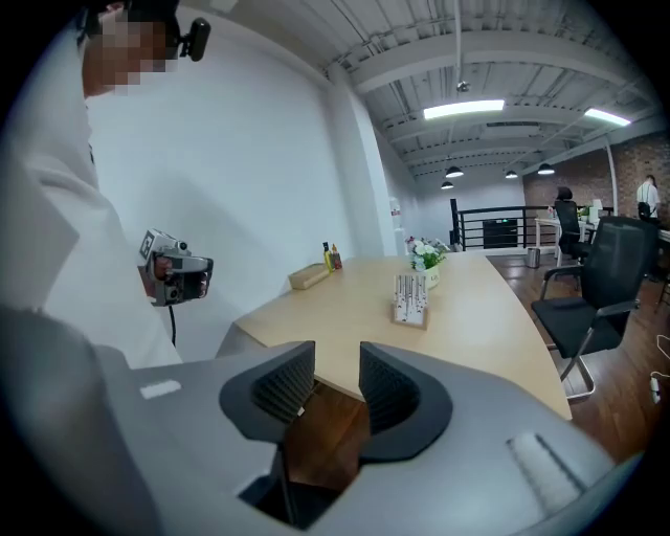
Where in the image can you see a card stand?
(410, 300)
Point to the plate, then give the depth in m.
No plate in view
